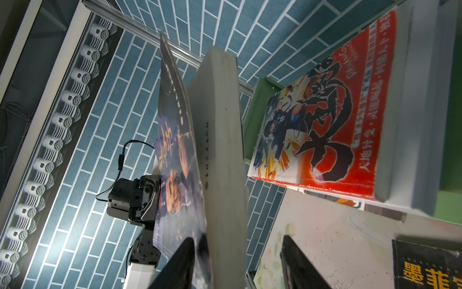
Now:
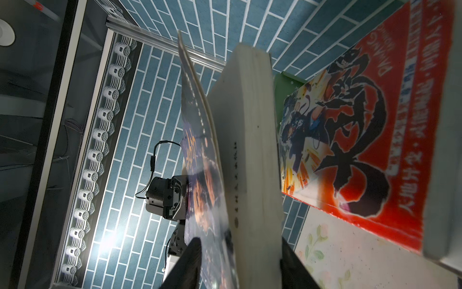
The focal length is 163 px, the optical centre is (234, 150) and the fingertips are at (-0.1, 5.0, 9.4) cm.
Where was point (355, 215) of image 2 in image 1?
[328, 181]
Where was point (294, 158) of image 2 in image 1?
[276, 148]
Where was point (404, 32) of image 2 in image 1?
[365, 48]
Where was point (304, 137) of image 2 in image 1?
[285, 130]
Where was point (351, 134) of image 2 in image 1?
[326, 122]
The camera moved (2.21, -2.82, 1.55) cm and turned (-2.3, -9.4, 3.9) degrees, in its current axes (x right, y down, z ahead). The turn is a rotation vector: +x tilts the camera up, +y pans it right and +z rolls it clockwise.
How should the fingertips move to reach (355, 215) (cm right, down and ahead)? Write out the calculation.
In image 1: (328, 181)
Lens distortion: small
Without the rotation = (328, 181) rotated by (2.3, 9.4, -3.9) degrees = (369, 169)
Disparity in y = 169 − 215 = -46 px
Pixels from centre = 169 − 150 = 19 px
Depth = (focal length × move down − pixels from centre × move ahead) ÷ disparity = (163 × (-2.82) − 19 × 1.55) ÷ (-46) = (-459.66 − 29.45) ÷ (-46) = -489.11 ÷ (-46) = 10.6 cm
Right of the camera ≈ 7.9 cm
Down from the camera ≈ 3.9 cm
From the fingertips = (right, down, depth) − fingertips = (7.9, 3.9, 10.6) − (-0.1, 5.0, 9.4) = (8.0, -1.1, 1.2) cm
Would the fingertips close on that exact spot? no
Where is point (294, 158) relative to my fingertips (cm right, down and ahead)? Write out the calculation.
In image 1: (276, 148)
Lens distortion: small
Without the rotation = (276, 148) rotated by (2.3, 9.4, -3.9) degrees = (306, 137)
Disparity in y = 137 − 158 = -21 px
Pixels from centre = 137 − 150 = -13 px
Depth = (focal length × move down − pixels from centre × move ahead) ÷ disparity = (163 × (-2.82) − (-13) × 1.55) ÷ (-21) = (-459.66 − (-20.15)) ÷ (-21) = -439.51 ÷ (-21) = 20.9 cm
Right of the camera = (x − centre x) × depth ÷ focal length = (294 − 234) × 20.9 ÷ 163 = 7.7 cm
Down from the camera = (y − centre y) × depth ÷ focal length = (158 − 150) × 20.9 ÷ 163 = 1.0 cm
From the fingertips = (right, down, depth) − fingertips = (7.7, 1.0, 20.9) − (-0.1, 5.0, 9.4) = (7.8, -4.0, 11.5) cm
Would the fingertips close on that exact spot? no
